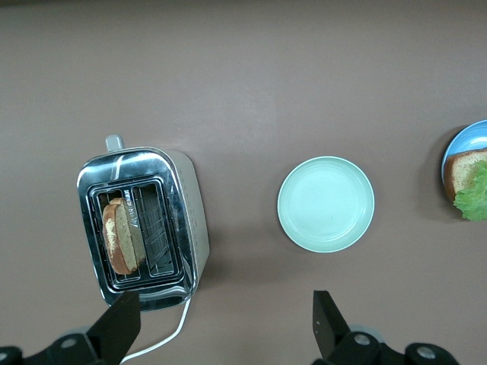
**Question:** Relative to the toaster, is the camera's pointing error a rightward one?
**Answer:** yes

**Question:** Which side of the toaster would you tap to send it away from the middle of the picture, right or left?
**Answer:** right

